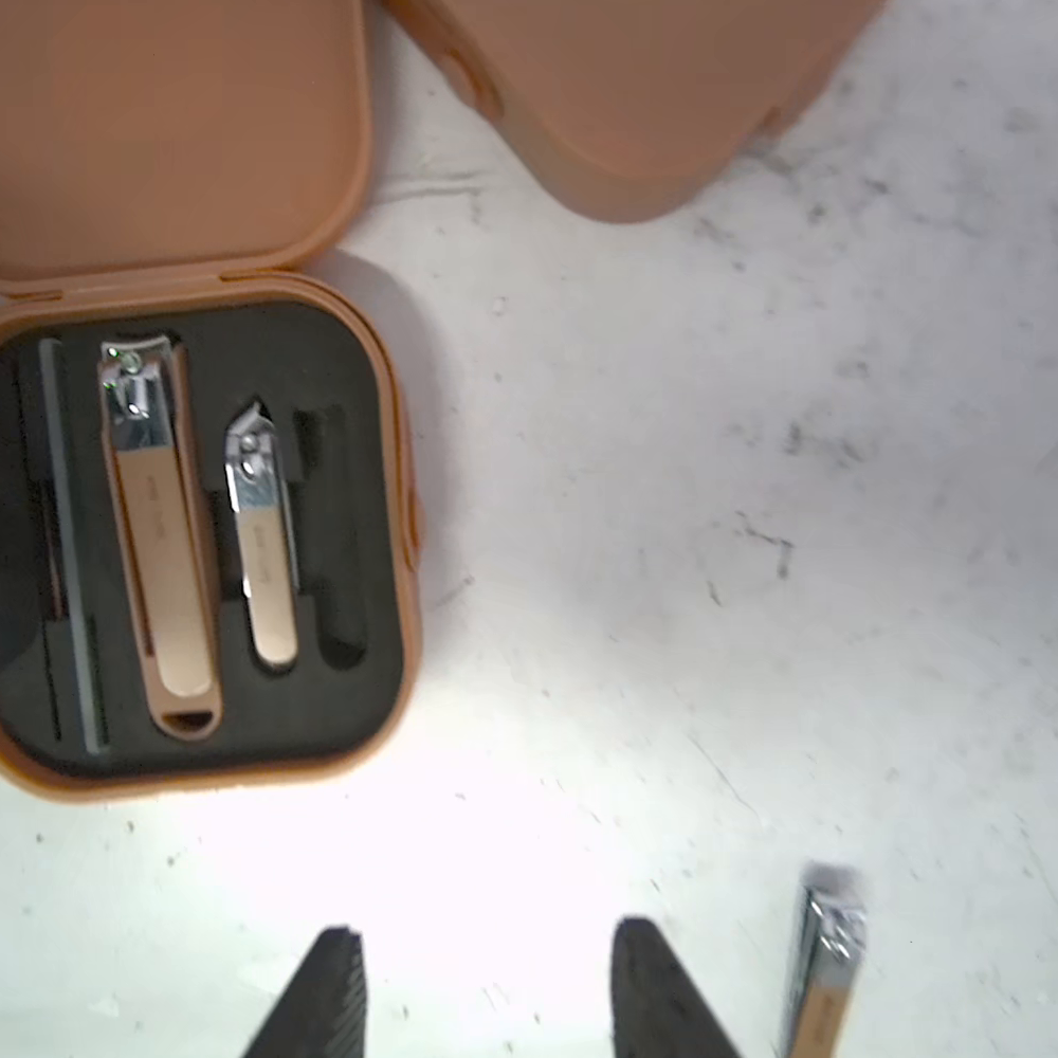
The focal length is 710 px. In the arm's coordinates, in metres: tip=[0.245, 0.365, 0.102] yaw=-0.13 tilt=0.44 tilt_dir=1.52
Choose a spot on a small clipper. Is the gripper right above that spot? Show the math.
Small clipper: pixel (256, 481)
Spot straight below the gripper: (496, 764)
Offset right in the picture ≈ -0.055 m
Offset up in the picture ≈ 0.064 m
Picture right, in the arm's axes = (cos(yaw), sin(yaw)) = (cos(-0.13), sin(-0.13)) = (0.992, -0.130)
Picture up, in the arm's axes = (-sin(yaw), cos(yaw)) = (0.130, 0.992)
Move = offset right × picture right + offset up × picture up = -0.055 × (0.992, -0.130) + 0.064 × (0.130, 0.992) = (-0.046, 0.071) m
Target = tip + move = (0.245, 0.365) + (-0.046, 0.071) = (0.199, 0.436) m
Length of the move = √((-0.046)² + 0.071²) = 0.085 m
Lined up (within 0.02 m)? 0.085 ≥ 0.02, so no
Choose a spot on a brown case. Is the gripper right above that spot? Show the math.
Brown case: pixel (631, 62)
Spot straight below the gripper: (496, 764)
Offset right in the picture ≈ 0.027 m
Offset up in the picture ≈ 0.144 m
Picture right, in the arm's axes = (cos(yaw), sin(yaw)) = (cos(-0.13), sin(-0.13)) = (0.992, -0.130)
Picture up, in the arm's axes = (-sin(yaw), cos(yaw)) = (0.130, 0.992)
Move = offset right × picture right + offset up × picture up = 0.027 × (0.992, -0.130) + 0.144 × (0.130, 0.992) = (0.046, 0.139) m
Target = tip + move = (0.245, 0.365) + (0.046, 0.139) = (0.291, 0.504) m
Length of the move = √(0.046² + 0.139²) = 0.146 m
Lined up (within 0.02 m)? 0.146 ≥ 0.02, so no
